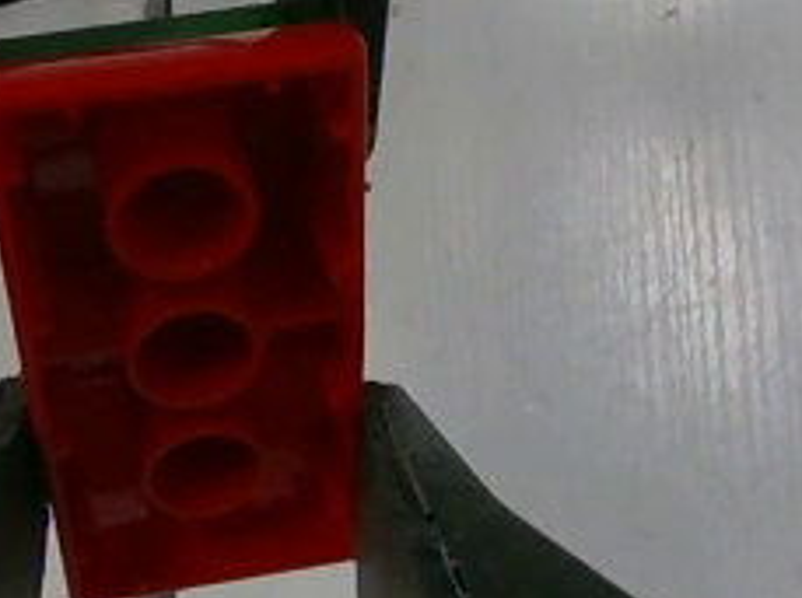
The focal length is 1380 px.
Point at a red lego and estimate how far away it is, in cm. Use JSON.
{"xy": [173, 187], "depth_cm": 11.9}
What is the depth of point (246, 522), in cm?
14.3
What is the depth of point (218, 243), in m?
0.12
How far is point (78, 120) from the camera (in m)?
0.11
